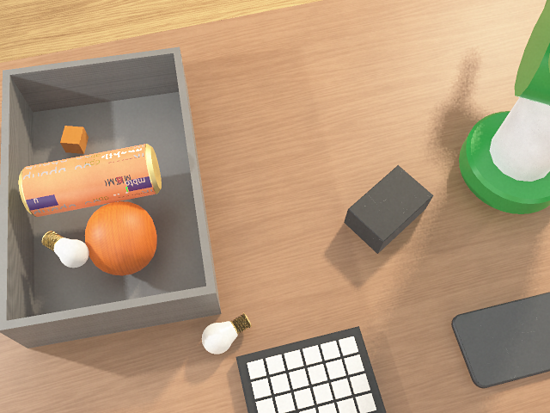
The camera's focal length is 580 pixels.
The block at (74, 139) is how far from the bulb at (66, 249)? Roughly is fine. about 17 cm
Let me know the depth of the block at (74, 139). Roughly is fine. about 67 cm
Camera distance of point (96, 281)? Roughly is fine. about 62 cm
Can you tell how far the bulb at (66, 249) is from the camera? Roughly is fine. about 56 cm
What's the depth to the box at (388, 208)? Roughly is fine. about 63 cm
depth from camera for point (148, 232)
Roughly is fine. about 58 cm
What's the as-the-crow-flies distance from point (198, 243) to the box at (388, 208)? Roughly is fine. about 21 cm
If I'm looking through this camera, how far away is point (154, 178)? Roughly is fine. about 58 cm
